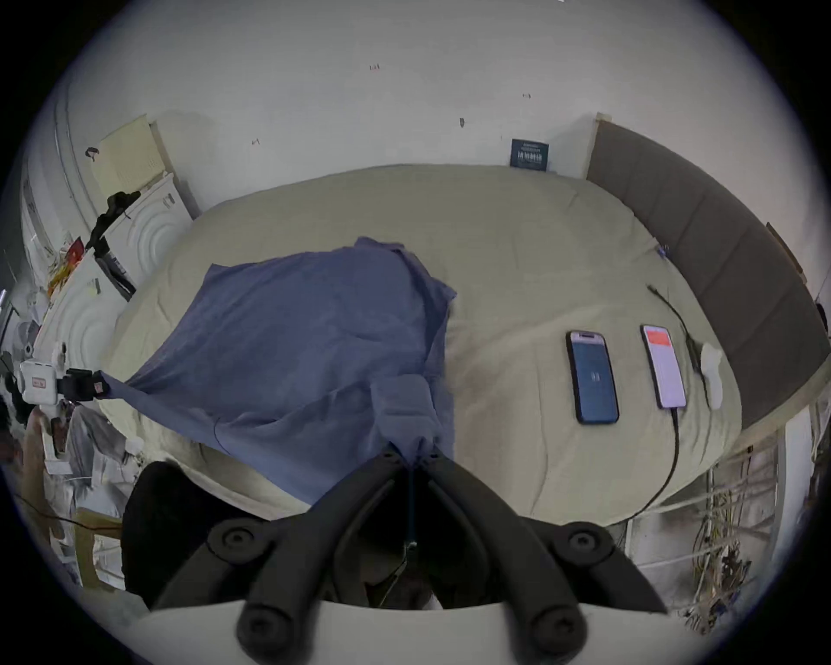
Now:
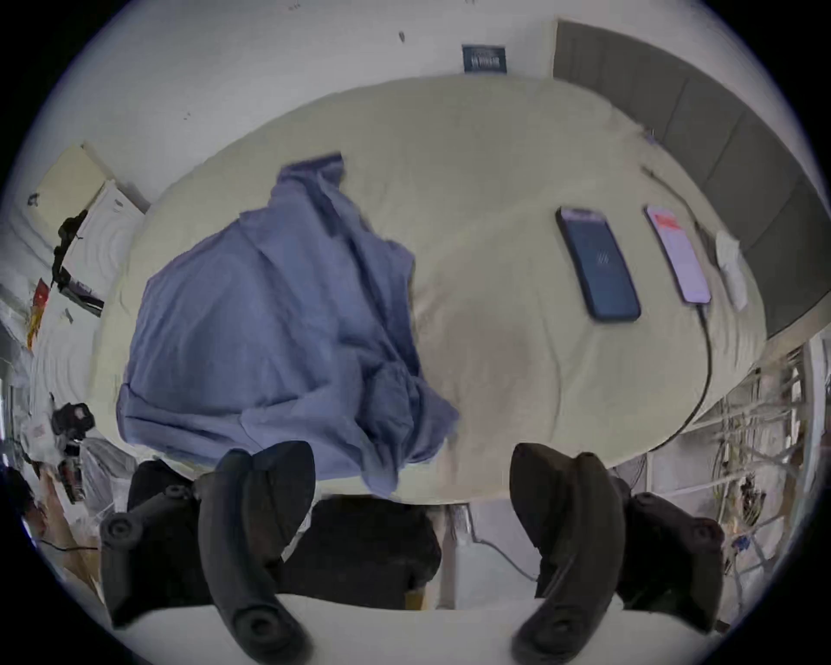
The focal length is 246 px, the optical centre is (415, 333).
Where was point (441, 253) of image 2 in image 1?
[475, 359]
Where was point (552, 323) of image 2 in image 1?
[547, 423]
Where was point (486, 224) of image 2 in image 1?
[511, 339]
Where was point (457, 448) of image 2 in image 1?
hidden
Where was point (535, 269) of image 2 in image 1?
[542, 381]
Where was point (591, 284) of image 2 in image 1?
[582, 395]
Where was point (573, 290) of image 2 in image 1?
[567, 399]
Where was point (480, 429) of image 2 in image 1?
hidden
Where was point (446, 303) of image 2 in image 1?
[474, 399]
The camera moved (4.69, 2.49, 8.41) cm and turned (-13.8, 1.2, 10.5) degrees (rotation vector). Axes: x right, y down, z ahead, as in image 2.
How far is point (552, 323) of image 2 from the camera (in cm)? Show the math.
Same point in image 1: (547, 423)
Lens distortion: too large to triangulate
Estimated depth ≈ 21.0 cm
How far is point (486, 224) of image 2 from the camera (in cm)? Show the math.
Same point in image 1: (511, 339)
Lens distortion: too large to triangulate
Estimated depth ≈ 25.5 cm
